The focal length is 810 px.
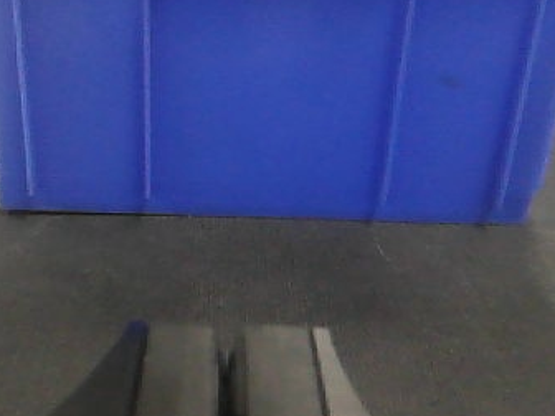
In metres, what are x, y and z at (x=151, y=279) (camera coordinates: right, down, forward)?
(-0.064, 0.036, 0.406)

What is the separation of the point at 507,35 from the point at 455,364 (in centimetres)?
17.8

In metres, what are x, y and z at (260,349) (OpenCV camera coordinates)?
(-0.002, 0.019, 0.107)

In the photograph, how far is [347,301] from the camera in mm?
403

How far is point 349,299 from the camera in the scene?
0.405 metres

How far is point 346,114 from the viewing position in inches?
17.65

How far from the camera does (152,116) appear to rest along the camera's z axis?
0.439 metres

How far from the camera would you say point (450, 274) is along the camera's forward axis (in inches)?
17.18

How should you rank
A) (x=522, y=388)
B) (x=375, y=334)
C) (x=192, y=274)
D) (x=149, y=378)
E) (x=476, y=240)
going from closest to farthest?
(x=149, y=378)
(x=522, y=388)
(x=375, y=334)
(x=192, y=274)
(x=476, y=240)

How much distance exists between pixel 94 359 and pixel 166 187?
0.141 meters

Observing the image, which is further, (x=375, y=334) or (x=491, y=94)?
(x=491, y=94)

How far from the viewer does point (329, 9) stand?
0.419 m

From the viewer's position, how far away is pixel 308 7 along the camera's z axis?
41.7cm

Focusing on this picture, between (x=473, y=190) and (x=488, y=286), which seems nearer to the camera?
(x=488, y=286)

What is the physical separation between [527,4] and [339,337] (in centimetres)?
19.8

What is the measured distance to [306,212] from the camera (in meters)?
0.477

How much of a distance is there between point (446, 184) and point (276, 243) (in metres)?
0.105

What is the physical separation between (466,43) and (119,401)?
379 millimetres

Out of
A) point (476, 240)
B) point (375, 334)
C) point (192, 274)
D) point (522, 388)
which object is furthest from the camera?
point (476, 240)

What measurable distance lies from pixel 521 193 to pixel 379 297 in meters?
0.129

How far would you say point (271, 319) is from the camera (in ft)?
1.253

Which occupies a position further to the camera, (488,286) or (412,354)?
(488,286)

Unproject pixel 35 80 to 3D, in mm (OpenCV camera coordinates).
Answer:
(-129, -68, 425)
